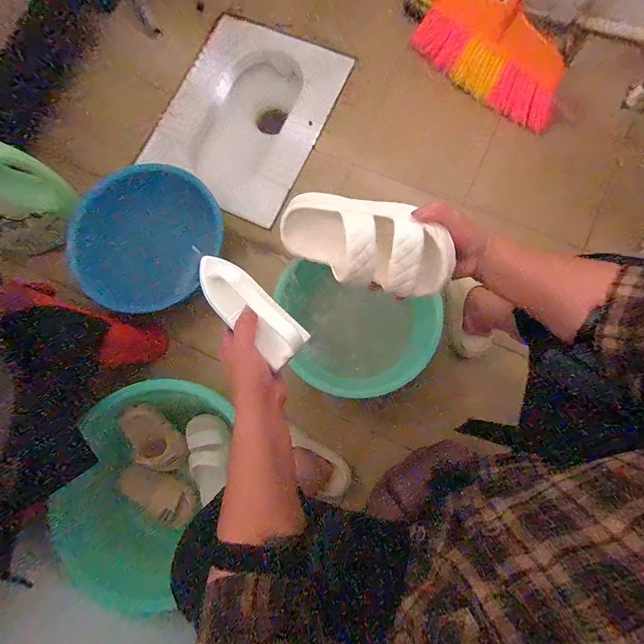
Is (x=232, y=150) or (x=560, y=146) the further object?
(x=232, y=150)

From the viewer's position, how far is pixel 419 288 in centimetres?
37.1

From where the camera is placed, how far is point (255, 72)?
104.1cm

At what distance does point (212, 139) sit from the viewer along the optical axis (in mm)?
1033

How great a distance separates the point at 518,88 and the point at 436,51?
23.9 centimetres

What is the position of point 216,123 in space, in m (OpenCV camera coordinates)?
(-0.316, -0.597, 1.034)

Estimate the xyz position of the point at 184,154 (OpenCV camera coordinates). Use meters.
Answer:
(-0.387, -0.474, 0.973)

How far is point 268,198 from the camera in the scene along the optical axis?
890 mm

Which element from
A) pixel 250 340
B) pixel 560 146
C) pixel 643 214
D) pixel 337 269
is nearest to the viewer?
pixel 250 340

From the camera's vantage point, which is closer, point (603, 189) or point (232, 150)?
point (603, 189)

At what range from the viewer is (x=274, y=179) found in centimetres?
90.7

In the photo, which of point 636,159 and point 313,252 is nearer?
point 313,252

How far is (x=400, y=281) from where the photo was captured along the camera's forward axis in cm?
37.0

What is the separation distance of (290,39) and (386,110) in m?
0.368

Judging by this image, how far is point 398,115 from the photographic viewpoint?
929mm

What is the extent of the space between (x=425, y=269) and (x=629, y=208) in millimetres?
738

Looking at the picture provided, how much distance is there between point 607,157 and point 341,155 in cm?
61.9

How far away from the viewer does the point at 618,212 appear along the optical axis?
2.570 ft

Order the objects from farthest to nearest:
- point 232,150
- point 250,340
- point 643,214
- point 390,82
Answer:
1. point 232,150
2. point 390,82
3. point 643,214
4. point 250,340

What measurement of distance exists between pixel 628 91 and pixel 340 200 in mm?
816

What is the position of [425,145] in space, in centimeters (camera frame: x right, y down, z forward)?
(27.9, -47.4, 92.7)

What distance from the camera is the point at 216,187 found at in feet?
3.420

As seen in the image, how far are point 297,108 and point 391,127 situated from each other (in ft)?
0.856
